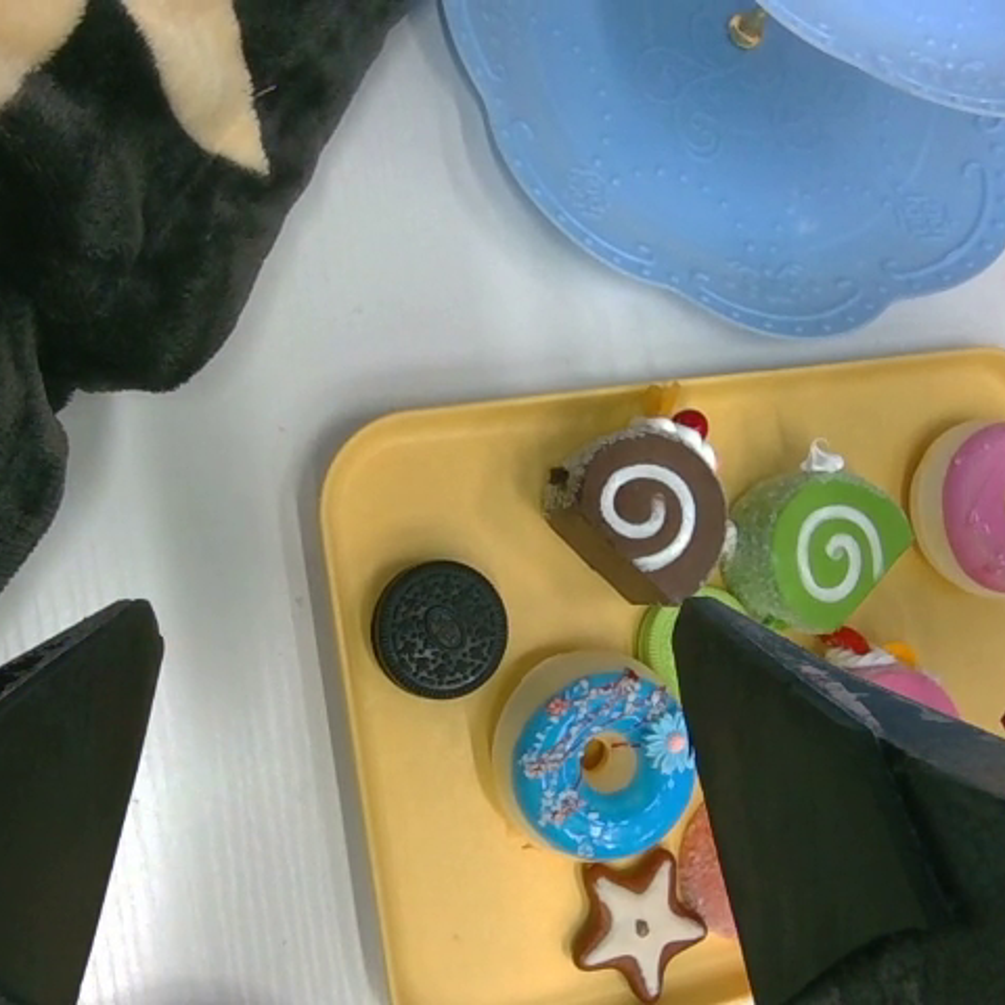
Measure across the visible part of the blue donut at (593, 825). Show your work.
Actual size ≈ 6.1 cm
Opposite edges: (565, 684), (640, 853)
Size in pixels = √((640 - 565)² + (853 - 684)²) = 185 px
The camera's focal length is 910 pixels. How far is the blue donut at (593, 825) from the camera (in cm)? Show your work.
Depth = focal length · actual size / size in pixels = 910 · 6.1 / 185 = 30.0 cm
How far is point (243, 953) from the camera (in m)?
0.290
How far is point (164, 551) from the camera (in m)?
0.296
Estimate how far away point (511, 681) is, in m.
0.315
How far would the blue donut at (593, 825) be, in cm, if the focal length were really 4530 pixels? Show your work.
Depth = focal length · actual size / size in pixels = 4530 · 6.1 / 185 = 149.4 cm
